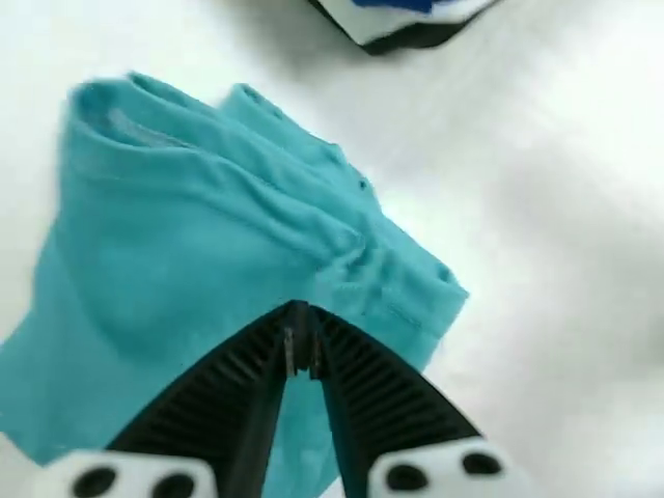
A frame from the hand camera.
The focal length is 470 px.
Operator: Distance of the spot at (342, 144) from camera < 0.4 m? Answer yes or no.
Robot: Yes.
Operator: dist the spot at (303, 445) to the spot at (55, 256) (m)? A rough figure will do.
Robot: 0.13
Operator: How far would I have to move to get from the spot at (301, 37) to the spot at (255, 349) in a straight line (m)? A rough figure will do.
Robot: 0.12
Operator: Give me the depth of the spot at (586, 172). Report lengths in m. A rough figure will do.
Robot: 0.18
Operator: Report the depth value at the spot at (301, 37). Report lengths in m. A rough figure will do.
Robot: 0.18
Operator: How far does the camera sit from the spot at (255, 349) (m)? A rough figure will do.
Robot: 0.11
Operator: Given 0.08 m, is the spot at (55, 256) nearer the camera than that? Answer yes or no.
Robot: No.
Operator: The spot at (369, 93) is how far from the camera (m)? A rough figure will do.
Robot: 0.18
